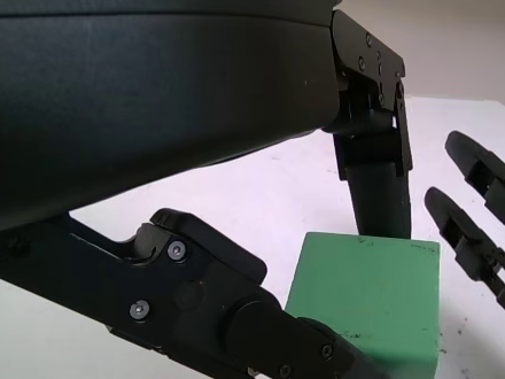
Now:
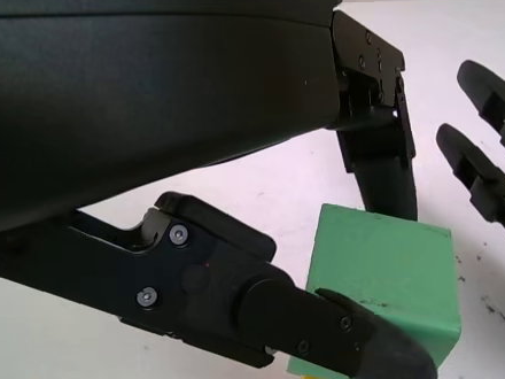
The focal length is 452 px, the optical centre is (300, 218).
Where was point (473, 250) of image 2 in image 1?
[454, 325]
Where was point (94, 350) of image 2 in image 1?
out of view
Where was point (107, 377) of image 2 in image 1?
out of view
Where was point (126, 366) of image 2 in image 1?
out of view
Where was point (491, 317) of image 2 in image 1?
out of view
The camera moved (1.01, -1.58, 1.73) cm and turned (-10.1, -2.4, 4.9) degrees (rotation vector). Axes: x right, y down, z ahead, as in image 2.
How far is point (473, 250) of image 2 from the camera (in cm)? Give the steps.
Match in image 1: (454, 325)
Lens distortion: small
Corrected for the turn = (454, 325) rotated by (10.1, 2.4, -4.9) degrees = (477, 230)
Shift in y = 230 - 250 = -20 px
Pixels from centre = 230 - 218 = 12 px
Depth = (focal length · move down - pixels from centre · move ahead) / shift = (452 · (-1.58) - 12 · 1.73) / (-20) = (-714.16 - 20.76) / (-20) = -734.92 / (-20) = 36.7 cm
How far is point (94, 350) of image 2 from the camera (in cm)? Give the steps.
Match in image 1: out of view, so can't triangulate
Depth ≈ 26.1 cm
